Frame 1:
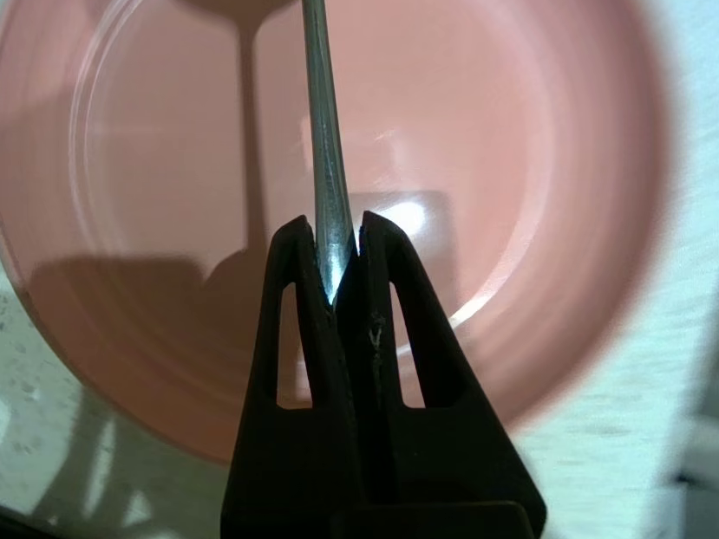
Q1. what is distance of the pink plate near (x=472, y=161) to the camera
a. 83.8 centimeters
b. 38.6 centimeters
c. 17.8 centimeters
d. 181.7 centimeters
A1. c

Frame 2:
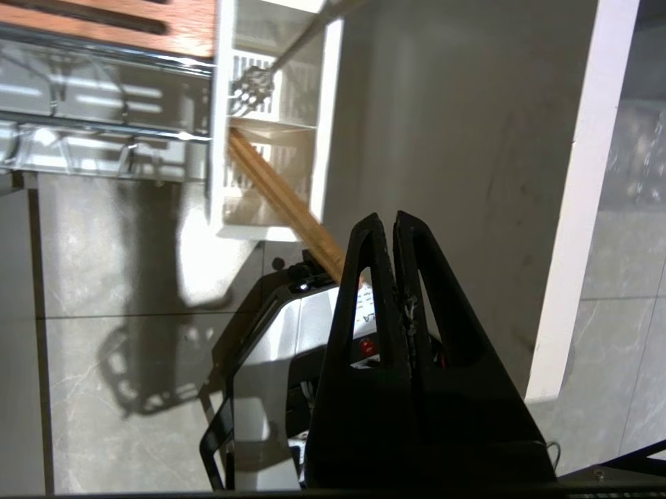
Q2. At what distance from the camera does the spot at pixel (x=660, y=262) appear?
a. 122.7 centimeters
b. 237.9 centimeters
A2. a

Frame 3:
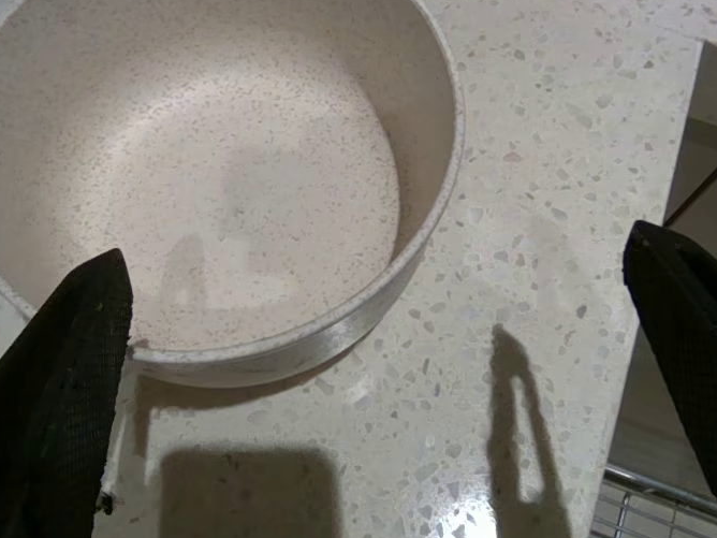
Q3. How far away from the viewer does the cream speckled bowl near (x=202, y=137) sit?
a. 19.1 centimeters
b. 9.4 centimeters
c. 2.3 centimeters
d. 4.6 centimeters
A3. a

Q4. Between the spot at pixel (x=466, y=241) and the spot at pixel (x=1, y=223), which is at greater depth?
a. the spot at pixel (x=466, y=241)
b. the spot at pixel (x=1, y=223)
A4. a

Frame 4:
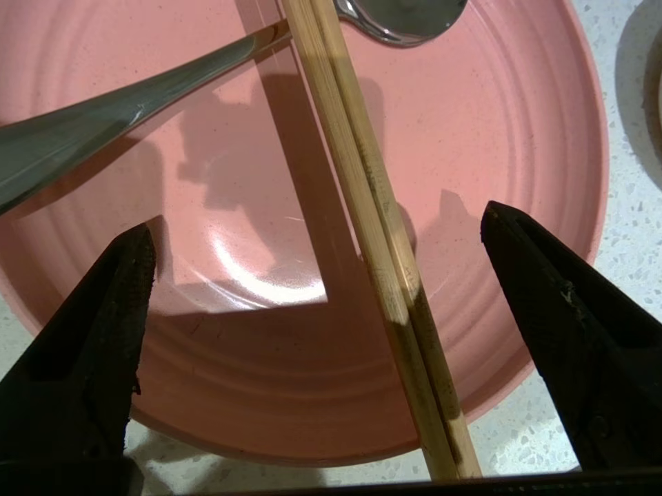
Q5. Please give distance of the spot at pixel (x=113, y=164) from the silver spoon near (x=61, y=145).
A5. 2.3 centimeters

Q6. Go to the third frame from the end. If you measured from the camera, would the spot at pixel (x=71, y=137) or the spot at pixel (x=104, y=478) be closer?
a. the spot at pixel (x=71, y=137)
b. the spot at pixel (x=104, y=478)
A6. a

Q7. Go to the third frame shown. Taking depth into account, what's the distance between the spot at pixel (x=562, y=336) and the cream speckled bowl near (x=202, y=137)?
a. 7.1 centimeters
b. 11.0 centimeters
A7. b

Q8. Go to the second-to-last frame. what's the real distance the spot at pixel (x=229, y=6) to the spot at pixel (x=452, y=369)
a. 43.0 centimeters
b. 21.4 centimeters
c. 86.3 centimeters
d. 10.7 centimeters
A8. d

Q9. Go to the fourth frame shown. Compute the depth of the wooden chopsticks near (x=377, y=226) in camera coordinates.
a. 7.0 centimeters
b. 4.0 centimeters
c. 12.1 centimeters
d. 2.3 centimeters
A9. c

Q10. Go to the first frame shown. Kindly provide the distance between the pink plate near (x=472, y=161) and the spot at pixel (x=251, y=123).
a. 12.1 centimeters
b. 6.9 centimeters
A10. b

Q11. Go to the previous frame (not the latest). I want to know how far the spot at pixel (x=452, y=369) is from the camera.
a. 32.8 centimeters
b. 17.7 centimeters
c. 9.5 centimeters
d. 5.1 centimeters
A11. b

